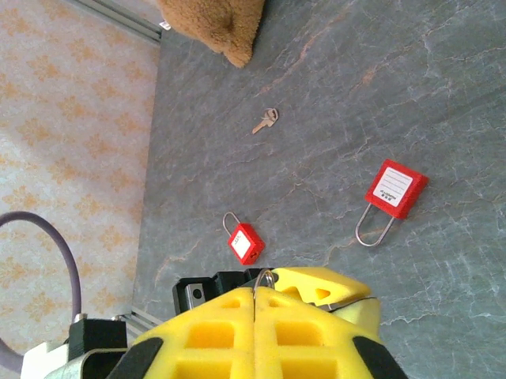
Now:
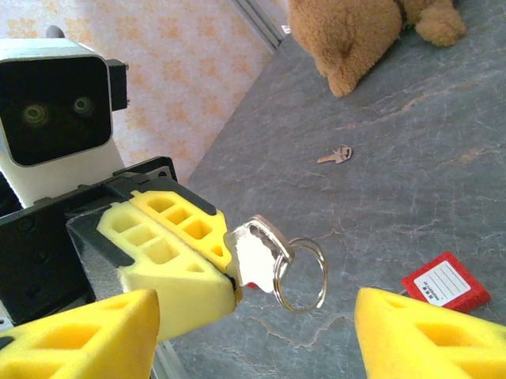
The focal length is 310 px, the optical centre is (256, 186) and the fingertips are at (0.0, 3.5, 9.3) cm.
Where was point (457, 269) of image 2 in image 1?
[398, 169]
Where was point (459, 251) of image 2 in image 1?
[394, 154]
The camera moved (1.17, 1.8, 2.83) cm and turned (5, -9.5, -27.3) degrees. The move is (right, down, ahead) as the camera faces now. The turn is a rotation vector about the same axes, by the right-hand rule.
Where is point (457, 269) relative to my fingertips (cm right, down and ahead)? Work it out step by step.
Match in image 1: (398, 169)
Lens distortion: small
Corrected for the turn = (398, 169) rotated by (-5, 9.5, 27.3) degrees = (450, 282)
Parallax in y = 282 − 269 = 13 px
Pixels from centre = 282 − 186 = 96 px
Depth = (focal length × move down − pixels from centre × move ahead) ÷ parallax = (310 × 1.8 − 96 × 2.83) ÷ 13 = (558 − 271.68) ÷ 13 = 286.32 ÷ 13 = 22.0 cm
Right of the camera ≈ 14.5 cm
Down from the camera ≈ 6.0 cm
Offset = (right, down, depth) − fingertips = (14.5, 6.0, 22.0) − (0.0, 3.5, 9.3) = (14.5, 2.5, 12.7) cm
Between the fingers? no
